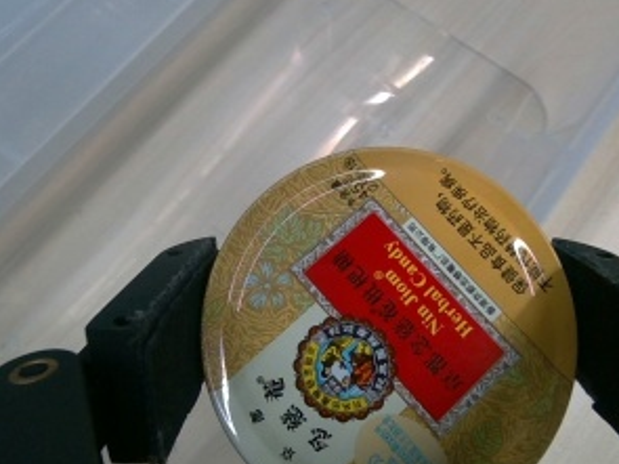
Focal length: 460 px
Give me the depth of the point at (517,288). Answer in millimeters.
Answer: Roughly 78 mm
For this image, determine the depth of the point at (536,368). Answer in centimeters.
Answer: Roughly 7.6 cm
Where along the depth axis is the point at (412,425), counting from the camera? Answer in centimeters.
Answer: Roughly 7.5 cm
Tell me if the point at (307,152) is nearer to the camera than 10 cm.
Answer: No
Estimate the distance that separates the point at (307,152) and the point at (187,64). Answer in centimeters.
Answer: Roughly 8.9 cm
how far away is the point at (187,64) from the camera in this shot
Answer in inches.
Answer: Roughly 10.4 in
